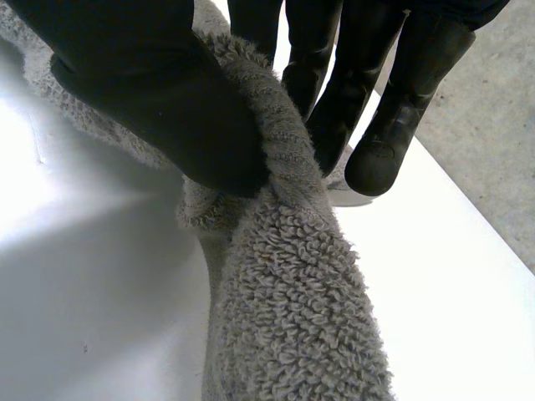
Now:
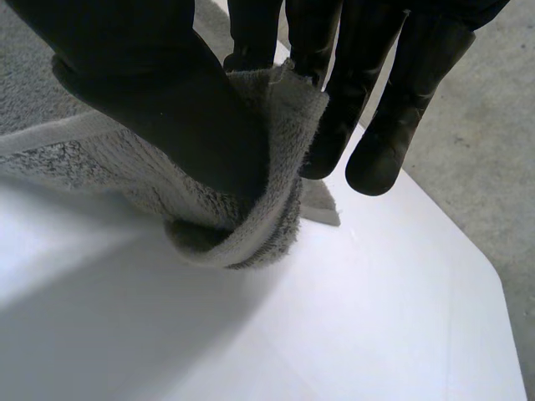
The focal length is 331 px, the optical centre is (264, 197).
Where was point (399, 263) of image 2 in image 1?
[482, 319]
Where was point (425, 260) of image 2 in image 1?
[504, 312]
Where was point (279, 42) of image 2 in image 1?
hidden
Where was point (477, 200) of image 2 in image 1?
out of view
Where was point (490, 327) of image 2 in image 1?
out of view
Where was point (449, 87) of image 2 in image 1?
[533, 116]
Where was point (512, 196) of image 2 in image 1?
out of view
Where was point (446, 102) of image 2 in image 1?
[528, 132]
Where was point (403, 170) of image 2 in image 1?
[468, 200]
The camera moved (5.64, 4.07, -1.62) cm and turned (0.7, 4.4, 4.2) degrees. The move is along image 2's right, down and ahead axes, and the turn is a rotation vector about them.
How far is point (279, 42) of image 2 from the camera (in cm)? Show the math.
Same point in image 1: hidden, so can't triangulate
Depth ≈ 68.5 cm
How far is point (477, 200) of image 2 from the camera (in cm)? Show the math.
Same point in image 1: out of view, so can't triangulate
Depth ≈ 60.8 cm
